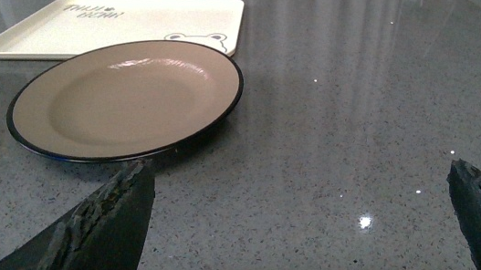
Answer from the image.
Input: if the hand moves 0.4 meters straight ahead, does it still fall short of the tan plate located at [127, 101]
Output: no
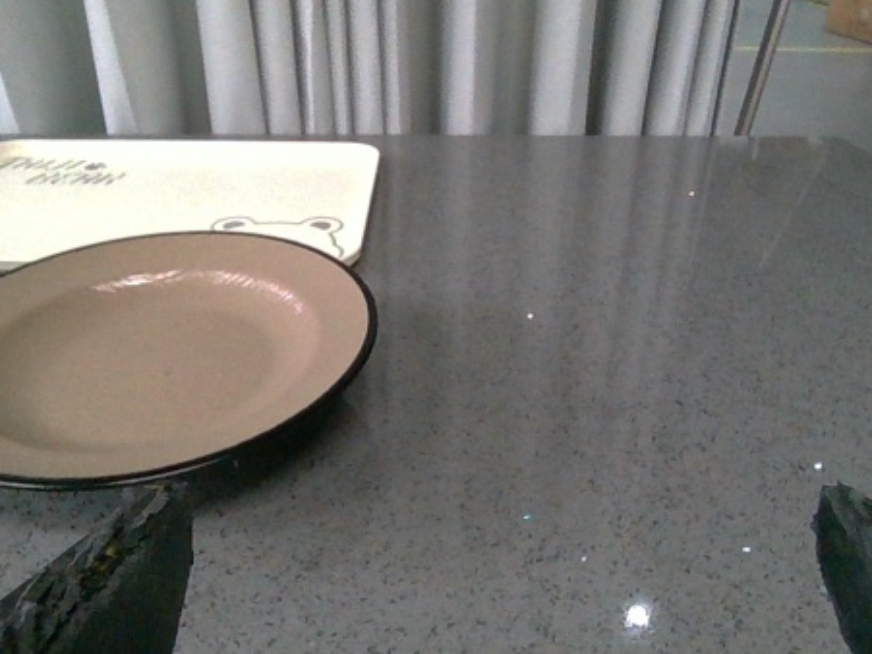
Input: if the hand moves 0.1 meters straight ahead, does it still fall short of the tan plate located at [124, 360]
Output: yes
